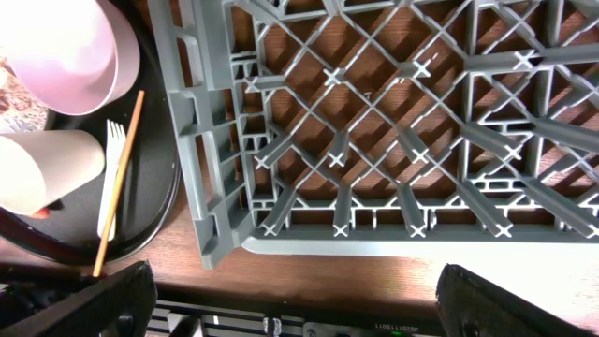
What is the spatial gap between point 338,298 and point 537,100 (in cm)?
27.4

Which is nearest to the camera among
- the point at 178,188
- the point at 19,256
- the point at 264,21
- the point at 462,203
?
the point at 264,21

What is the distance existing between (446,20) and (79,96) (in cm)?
34.9

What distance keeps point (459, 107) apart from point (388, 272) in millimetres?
184

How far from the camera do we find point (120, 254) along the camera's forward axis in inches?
14.66

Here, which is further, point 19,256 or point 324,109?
point 19,256

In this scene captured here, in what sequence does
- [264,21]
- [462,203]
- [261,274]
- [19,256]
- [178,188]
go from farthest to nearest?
1. [19,256]
2. [261,274]
3. [178,188]
4. [462,203]
5. [264,21]

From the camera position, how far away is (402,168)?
0.289m

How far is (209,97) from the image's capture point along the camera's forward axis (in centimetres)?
24.4

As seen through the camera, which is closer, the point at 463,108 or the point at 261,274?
the point at 463,108

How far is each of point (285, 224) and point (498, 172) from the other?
20.1cm

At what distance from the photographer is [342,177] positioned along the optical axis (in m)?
0.301

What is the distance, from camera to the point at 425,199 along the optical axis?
11.34 inches

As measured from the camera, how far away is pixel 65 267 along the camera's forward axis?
1.373ft

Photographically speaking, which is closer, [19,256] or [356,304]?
[356,304]

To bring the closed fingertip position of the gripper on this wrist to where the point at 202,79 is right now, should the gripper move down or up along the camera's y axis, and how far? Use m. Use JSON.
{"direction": "up", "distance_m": 0.104}

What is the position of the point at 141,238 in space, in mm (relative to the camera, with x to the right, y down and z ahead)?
(-187, 85, 364)

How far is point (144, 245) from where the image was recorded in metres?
0.351

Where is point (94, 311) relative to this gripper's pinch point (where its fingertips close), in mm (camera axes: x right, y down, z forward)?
(-45, -3, -28)

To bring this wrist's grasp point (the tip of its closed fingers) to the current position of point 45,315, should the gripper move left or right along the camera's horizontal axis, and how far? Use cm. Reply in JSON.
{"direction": "left", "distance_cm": 5.1}

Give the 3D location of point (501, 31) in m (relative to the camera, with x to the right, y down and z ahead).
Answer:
(0.159, -0.107, 0.234)

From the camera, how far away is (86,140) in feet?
1.081

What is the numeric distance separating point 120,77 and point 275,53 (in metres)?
0.142

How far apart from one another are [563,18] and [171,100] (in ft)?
0.958

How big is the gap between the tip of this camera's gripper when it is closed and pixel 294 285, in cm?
28.2

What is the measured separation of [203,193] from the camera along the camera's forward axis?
0.233 meters

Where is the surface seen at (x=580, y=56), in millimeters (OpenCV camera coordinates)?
(179, -70, 190)
